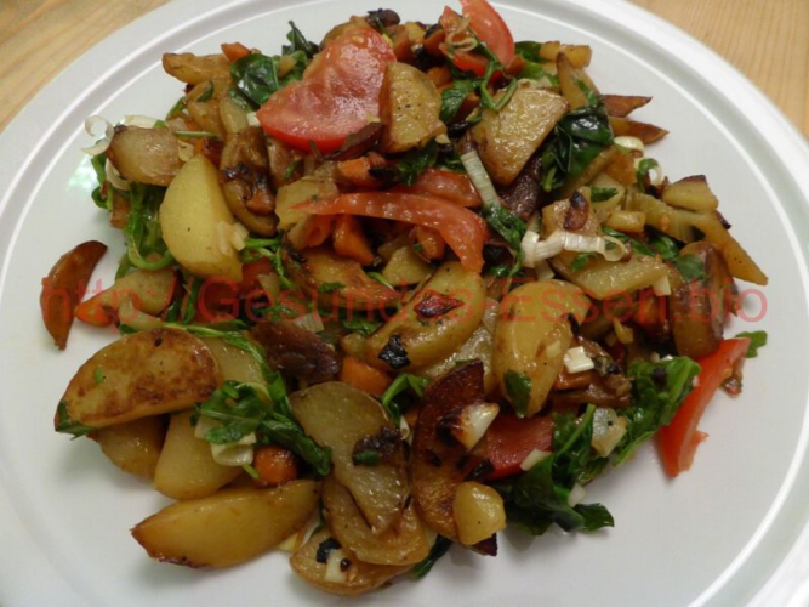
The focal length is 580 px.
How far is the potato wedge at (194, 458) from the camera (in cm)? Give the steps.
Edges: (171, 416), (230, 483)
Real span ≈ 2.4 cm
Span in pixels = sqrt((230 - 171)^2 + (483 - 416)^2) = 89 px
Depth = focal length * real span / span in pixels = 580 * 2.4 / 89 = 15.6 cm
